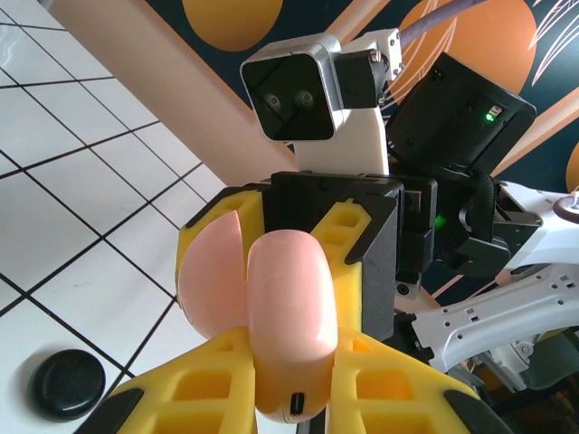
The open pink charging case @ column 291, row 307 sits 75 mm from the camera.
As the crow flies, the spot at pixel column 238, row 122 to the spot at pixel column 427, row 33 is 354 mm.
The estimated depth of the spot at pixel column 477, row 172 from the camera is 229 mm.
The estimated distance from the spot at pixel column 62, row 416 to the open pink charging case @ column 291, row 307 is 252 mm.
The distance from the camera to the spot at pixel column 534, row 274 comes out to 406 mm.
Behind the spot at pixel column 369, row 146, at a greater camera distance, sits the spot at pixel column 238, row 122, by 497 mm.
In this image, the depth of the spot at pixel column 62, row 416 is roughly 239 mm.
